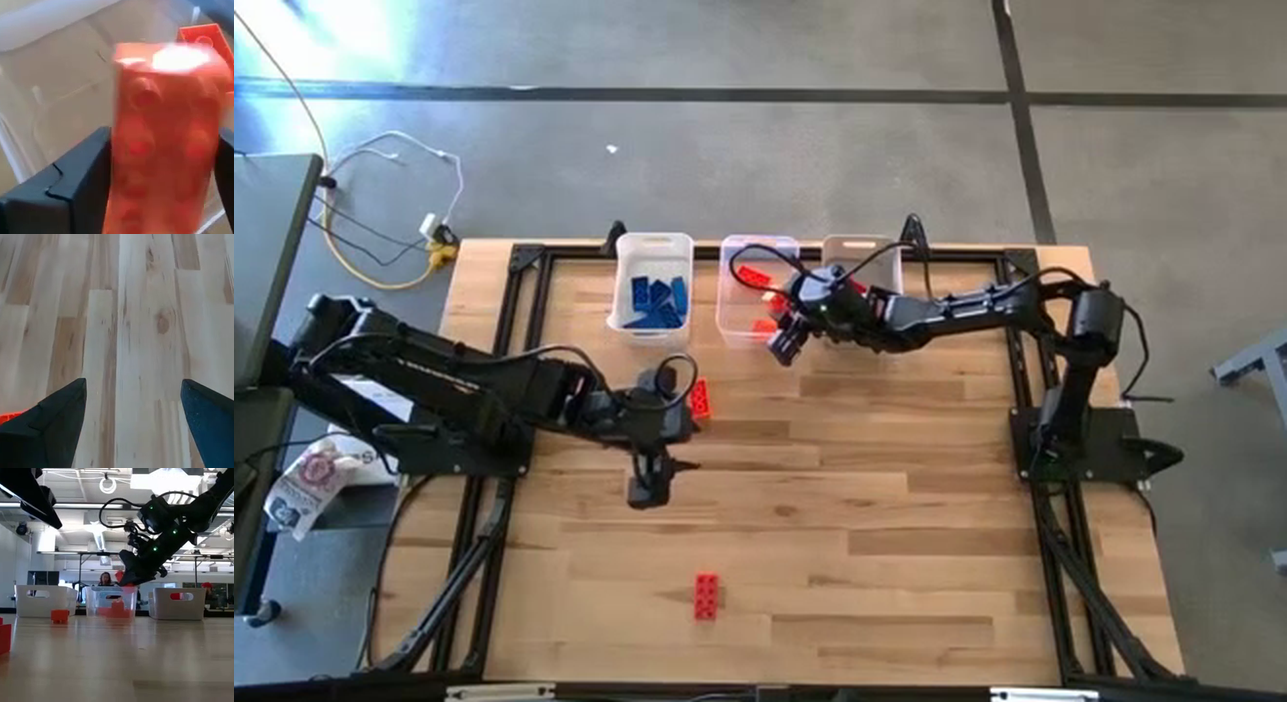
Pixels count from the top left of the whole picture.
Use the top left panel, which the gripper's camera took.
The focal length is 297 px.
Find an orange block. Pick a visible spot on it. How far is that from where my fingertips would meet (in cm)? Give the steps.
Where the fingertips would meet: pixel (165, 137), depth ≈ 10.9 cm
Orange block: pixel (164, 142), depth ≈ 8.8 cm
Forward = object depth - fingertip depth = 8.8 - 10.9 = -2.1 cm
Right of the fingertips ≈ -0.3 cm
Down from the fingertips ≈ -0.2 cm
Distance = √(forward² + right² + down²) = √((-2.1)² + (-0.3)² + (-0.2)²) = 2.1 cm
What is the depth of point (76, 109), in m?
0.219
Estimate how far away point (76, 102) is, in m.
0.222
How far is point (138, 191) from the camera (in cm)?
9.3
